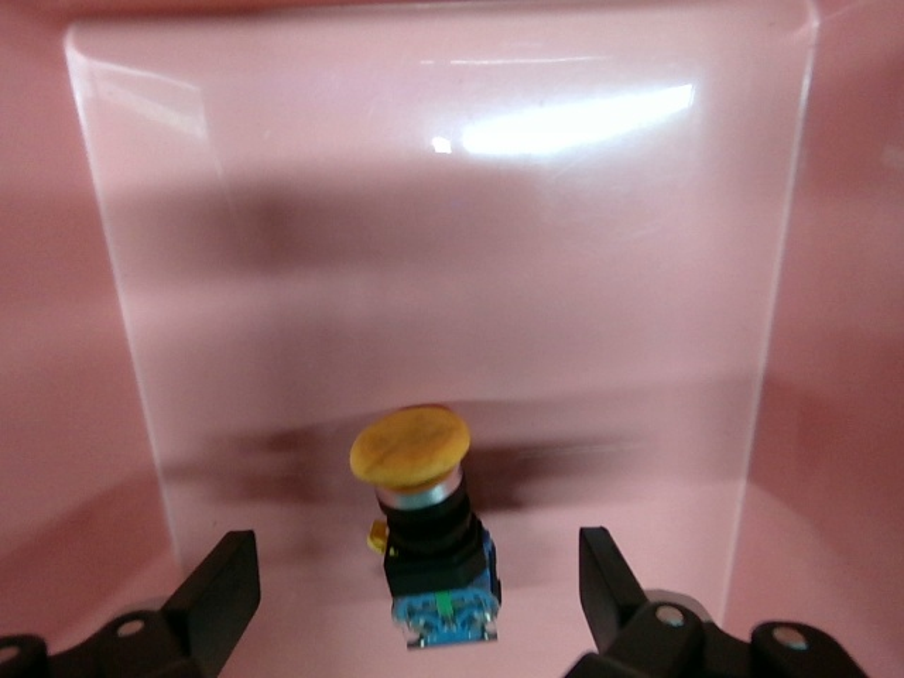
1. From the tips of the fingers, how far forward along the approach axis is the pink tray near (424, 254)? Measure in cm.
Along where the gripper points, the separation between its tips and the pink tray near (424, 254) is 3.0 cm.
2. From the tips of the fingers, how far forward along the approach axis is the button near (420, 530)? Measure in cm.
Along where the gripper points, the separation between its tips and the button near (420, 530) is 1.6 cm.
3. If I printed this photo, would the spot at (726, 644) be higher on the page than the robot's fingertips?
No.
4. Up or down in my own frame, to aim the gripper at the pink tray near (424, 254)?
In the gripper frame, the vertical direction toward the pink tray near (424, 254) is up.
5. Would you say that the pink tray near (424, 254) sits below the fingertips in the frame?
No.
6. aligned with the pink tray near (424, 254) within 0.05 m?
No.
